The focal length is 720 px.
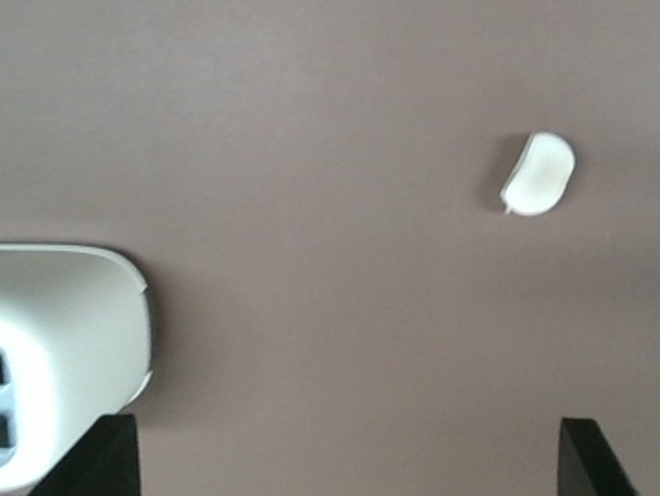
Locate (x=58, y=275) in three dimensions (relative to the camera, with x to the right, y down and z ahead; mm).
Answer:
(-197, 19, 542)

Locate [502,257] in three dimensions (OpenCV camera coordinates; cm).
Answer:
(13.9, 0.7, 56.8)

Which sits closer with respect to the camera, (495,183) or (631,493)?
(631,493)

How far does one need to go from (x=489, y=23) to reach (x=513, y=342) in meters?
0.26

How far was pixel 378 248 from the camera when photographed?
58.0 centimetres

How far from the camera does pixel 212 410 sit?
0.63 meters

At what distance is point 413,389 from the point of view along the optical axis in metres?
0.60

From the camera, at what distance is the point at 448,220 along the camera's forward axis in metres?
0.57

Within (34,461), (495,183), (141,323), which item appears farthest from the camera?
(141,323)

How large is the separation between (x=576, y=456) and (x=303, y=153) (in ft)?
1.50

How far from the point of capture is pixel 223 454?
0.63 meters

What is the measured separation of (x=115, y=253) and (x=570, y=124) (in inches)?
15.13

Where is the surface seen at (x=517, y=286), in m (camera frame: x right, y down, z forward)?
(0.152, 0.031, 0.571)

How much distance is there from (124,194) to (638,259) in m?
0.42

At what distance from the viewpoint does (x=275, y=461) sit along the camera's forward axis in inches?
24.72

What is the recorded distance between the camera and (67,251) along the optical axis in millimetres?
603

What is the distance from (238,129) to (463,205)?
0.19 meters

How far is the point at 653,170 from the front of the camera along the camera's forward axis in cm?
53.9

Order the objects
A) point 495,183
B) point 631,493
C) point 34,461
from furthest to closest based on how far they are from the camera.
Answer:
1. point 495,183
2. point 34,461
3. point 631,493

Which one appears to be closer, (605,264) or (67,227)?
(605,264)

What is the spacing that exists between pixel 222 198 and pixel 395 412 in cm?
22.7

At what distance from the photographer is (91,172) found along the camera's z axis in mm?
600

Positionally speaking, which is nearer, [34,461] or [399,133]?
[34,461]
